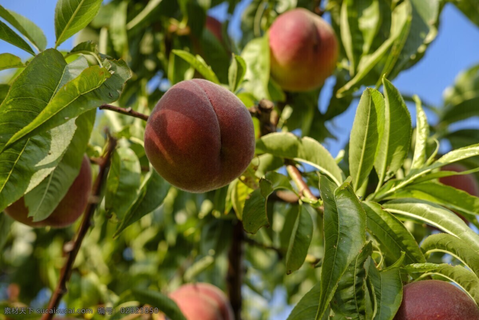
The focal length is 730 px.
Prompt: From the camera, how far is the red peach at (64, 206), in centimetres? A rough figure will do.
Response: Approx. 55 centimetres

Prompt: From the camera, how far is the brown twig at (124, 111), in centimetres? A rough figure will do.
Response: Approx. 47 centimetres

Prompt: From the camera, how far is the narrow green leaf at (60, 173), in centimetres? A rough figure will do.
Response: Approx. 50 centimetres

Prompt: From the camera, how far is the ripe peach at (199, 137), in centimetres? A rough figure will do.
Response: Approx. 45 centimetres

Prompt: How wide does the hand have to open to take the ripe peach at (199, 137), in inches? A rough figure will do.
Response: Approx. 3 inches

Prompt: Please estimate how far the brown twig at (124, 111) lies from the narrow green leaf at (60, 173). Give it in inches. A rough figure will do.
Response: Approx. 3 inches

